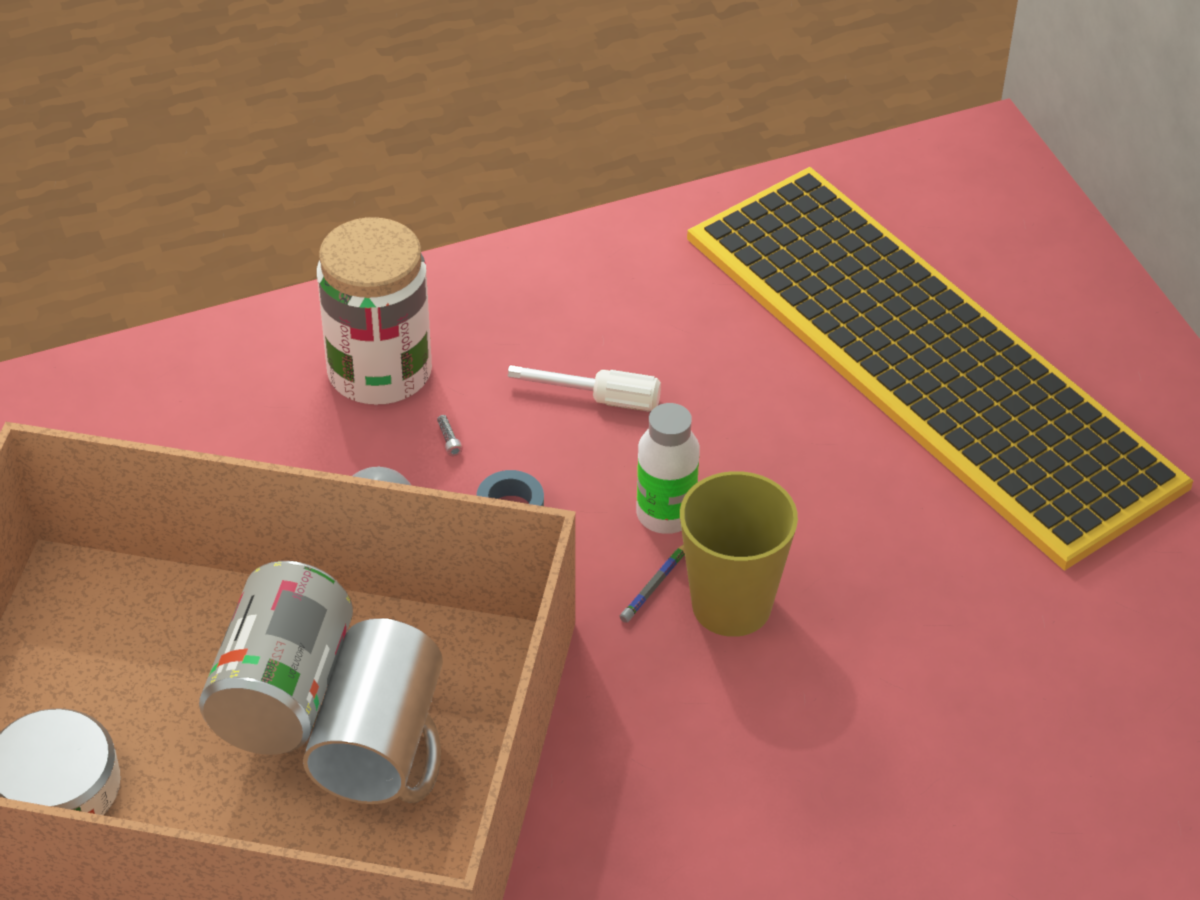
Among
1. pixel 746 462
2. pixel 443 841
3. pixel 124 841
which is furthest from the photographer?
pixel 746 462

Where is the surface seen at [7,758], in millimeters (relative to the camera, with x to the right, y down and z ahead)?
(-386, 201, 1607)

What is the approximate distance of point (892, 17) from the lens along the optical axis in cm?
344.2

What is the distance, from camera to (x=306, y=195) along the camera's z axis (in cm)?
318.1

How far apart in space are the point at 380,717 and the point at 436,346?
1.422 ft

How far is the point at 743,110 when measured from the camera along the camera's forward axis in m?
3.304

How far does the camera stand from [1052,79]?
6.708ft

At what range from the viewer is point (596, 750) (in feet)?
5.453

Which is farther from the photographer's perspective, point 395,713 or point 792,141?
point 792,141

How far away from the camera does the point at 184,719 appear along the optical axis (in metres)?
1.672

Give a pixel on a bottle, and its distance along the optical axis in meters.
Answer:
(666, 467), 1.740 meters

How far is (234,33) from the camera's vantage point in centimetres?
340.4

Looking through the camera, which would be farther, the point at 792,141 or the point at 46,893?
the point at 792,141

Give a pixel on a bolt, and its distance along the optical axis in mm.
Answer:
(449, 437), 1840 mm

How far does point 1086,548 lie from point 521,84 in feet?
5.661

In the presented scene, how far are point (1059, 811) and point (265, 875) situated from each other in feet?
1.729

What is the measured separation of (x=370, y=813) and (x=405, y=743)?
0.261 feet

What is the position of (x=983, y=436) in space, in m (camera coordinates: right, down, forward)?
(0.286, -0.010, 1.840)

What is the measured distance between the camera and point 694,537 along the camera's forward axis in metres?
1.715
